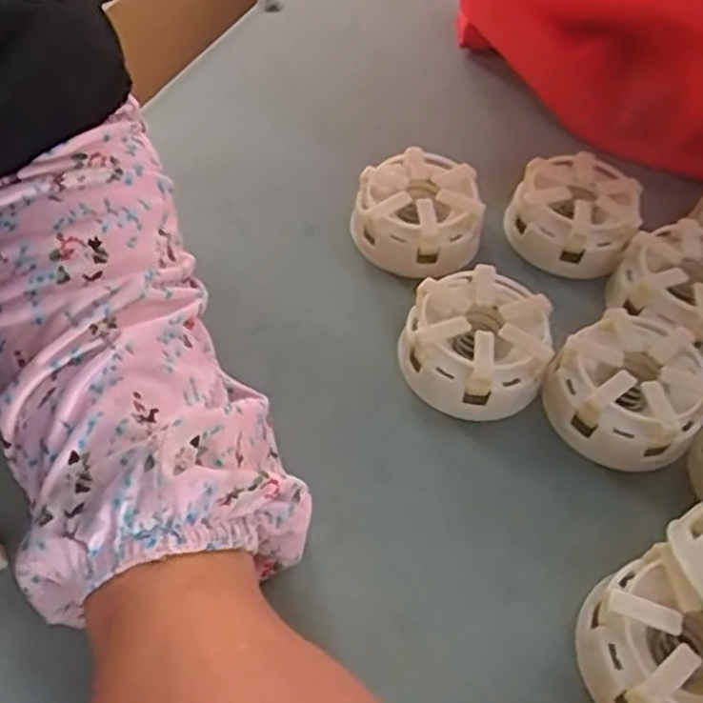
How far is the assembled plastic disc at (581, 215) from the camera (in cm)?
40.0
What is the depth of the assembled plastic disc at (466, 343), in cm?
33.7
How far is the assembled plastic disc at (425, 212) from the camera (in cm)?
38.3
